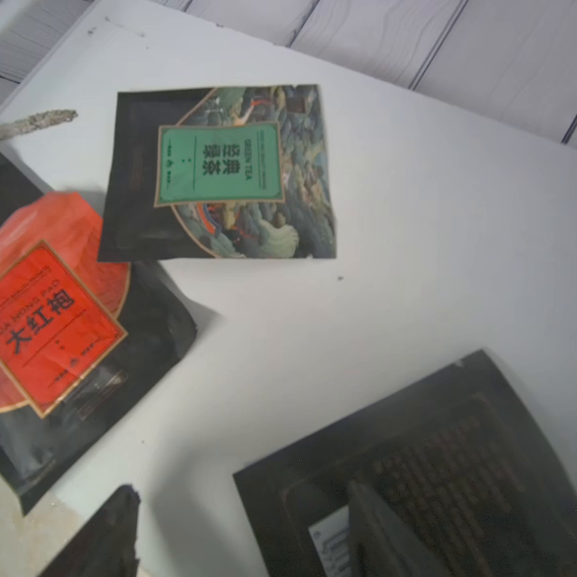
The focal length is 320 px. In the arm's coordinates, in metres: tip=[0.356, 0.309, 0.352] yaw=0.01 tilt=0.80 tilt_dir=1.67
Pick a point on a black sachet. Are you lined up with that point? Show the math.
Black sachet: pixel (465, 449)
Where the gripper would land if lowered straight down: (248, 488)
Error right in the picture ≈ 0.065 m
Error up in the picture ≈ 0.011 m
Picture right, in the arm's axes = (cos(yaw), sin(yaw)) = (cos(0.01), sin(0.01)) = (1.000, 0.010)
Picture up, in the arm's axes = (-sin(yaw), cos(yaw)) = (-0.010, 1.000)
Move = error right * picture right + error up * picture up = 0.065 * (1.000, 0.010) + 0.011 * (-0.010, 1.000) = (0.065, 0.012) m
Goal = tip + move = (0.356, 0.309) + (0.065, 0.012) = (0.421, 0.321) m
Length of the move = sqrt(0.065^2 + 0.012^2) = 0.066 m
Lined up (within 0.02 m)? 0.066 >= 0.02, so no
